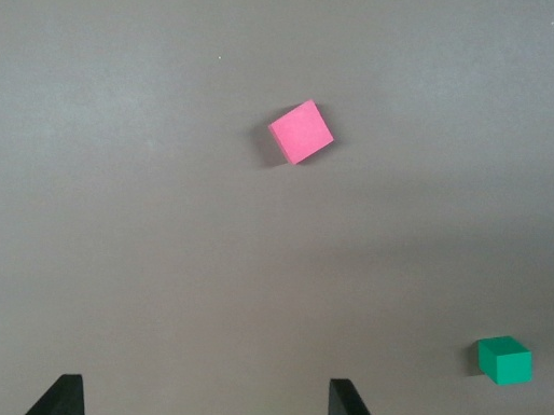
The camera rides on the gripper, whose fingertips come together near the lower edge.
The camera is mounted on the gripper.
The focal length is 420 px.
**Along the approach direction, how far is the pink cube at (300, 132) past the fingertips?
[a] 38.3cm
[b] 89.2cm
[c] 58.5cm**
a

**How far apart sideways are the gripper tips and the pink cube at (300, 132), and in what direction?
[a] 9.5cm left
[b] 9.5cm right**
b

